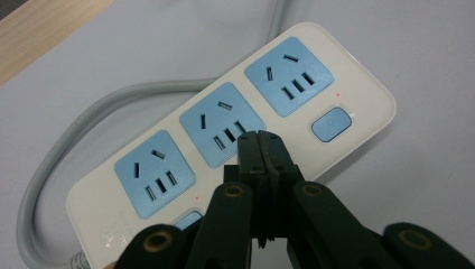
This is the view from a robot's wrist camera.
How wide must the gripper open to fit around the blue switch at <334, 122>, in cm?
Roughly 1.1 cm.

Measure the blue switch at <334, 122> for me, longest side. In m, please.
I'd guess 0.018 m.

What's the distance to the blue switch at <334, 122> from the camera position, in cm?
Roughly 11.5 cm from the viewpoint.

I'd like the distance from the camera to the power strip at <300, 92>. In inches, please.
The depth is 4.8 in.

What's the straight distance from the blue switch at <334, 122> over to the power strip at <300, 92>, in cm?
Approximately 2.2 cm.

